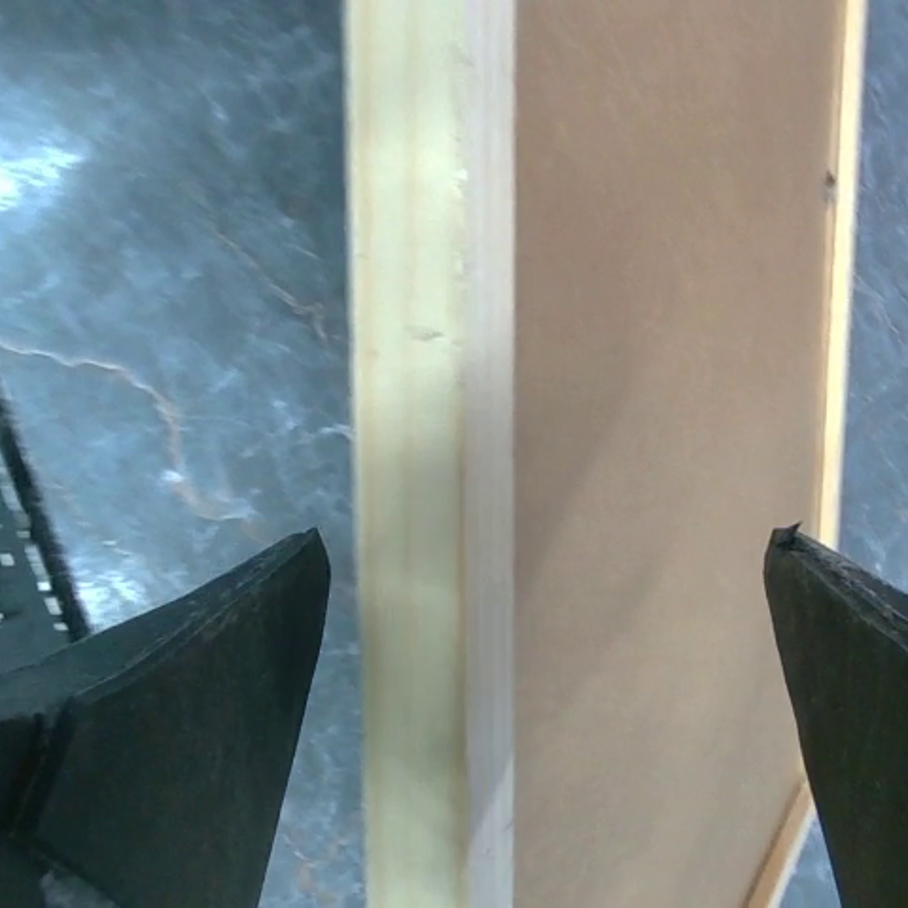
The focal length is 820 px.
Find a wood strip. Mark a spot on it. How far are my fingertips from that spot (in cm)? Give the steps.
Where the fingertips would meet: pixel (545, 549), depth ≈ 15.0 cm
Wood strip: pixel (426, 48), depth ≈ 11.0 cm
Ahead = object depth - fingertip depth = 11.0 - 15.0 = -4.0 cm
Right of the fingertips ≈ -1.6 cm
Down from the fingertips ≈ -7.2 cm
Straight-line distance = √(ahead² + right² + down²) = √((-4.0)² + (-1.6)² + (-7.2)²) = 8.4 cm
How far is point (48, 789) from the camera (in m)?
0.067
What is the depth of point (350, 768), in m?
0.345
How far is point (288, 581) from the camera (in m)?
0.126
